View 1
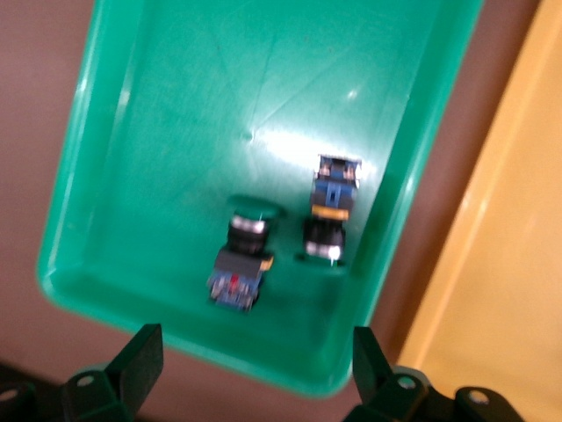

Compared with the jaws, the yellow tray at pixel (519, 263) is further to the right in the image.
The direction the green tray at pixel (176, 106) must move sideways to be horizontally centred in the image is right.
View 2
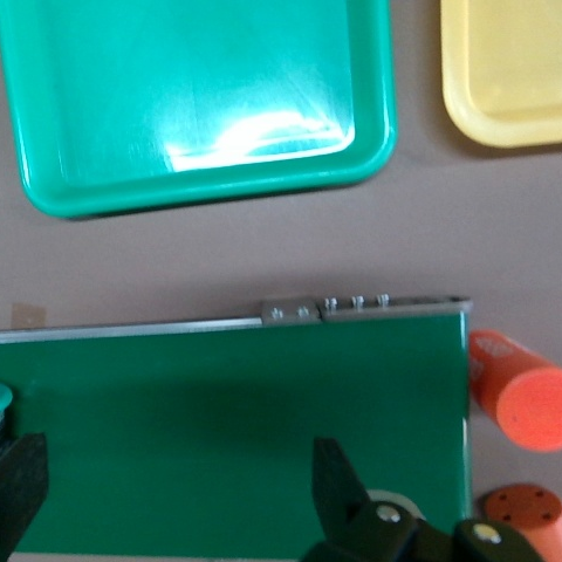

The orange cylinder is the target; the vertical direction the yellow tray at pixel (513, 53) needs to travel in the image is down.
